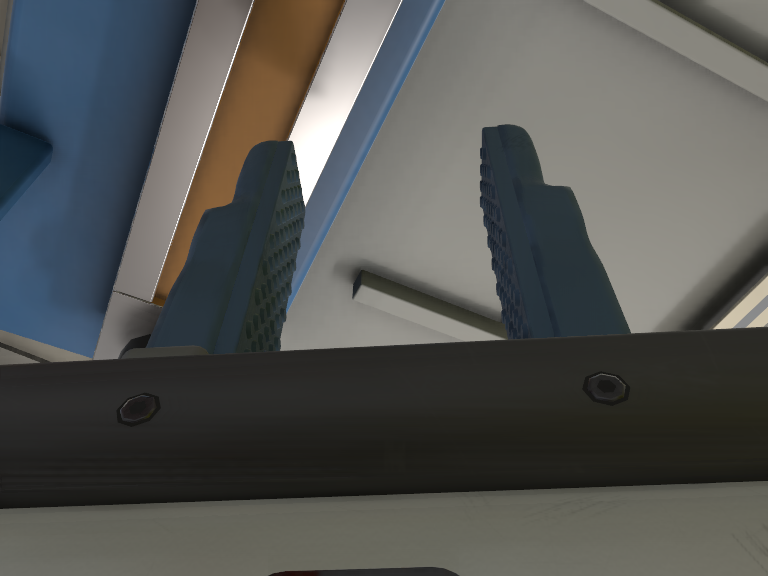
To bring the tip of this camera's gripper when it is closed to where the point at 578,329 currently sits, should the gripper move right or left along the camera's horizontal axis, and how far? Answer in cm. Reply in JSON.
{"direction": "right", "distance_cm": 2.6}

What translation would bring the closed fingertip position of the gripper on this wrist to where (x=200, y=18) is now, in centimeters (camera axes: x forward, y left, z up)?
(0.8, 4.7, 4.0)

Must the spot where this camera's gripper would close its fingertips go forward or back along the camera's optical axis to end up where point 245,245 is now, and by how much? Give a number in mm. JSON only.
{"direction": "back", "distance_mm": 39}

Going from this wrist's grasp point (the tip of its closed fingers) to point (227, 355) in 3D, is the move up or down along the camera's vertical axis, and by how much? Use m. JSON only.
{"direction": "down", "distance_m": 0.036}

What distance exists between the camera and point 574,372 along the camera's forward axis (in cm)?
7.3

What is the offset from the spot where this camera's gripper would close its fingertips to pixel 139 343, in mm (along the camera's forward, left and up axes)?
(64, 83, -46)

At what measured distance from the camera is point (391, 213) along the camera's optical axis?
29.0cm

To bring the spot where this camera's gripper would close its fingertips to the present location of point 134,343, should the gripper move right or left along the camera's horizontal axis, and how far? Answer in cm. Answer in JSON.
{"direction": "left", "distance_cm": 8.5}

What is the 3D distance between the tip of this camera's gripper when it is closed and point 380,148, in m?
0.113

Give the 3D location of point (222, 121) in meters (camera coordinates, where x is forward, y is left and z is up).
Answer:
(0.191, 0.045, 0.047)

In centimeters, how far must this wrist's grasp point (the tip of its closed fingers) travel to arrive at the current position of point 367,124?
5.3

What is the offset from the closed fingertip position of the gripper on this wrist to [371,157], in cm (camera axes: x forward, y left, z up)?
(11.2, 0.6, 2.5)

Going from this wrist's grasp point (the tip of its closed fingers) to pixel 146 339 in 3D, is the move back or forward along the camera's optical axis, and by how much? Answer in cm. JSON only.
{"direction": "forward", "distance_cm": 6.5}

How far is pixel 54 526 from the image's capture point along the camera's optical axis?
0.063m

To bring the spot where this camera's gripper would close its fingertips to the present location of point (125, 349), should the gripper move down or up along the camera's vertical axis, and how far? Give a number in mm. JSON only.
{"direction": "down", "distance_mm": 48}

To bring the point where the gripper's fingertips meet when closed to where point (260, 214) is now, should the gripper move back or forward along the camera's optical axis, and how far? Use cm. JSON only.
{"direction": "back", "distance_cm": 3.1}

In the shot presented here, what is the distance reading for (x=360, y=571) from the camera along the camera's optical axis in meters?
0.056
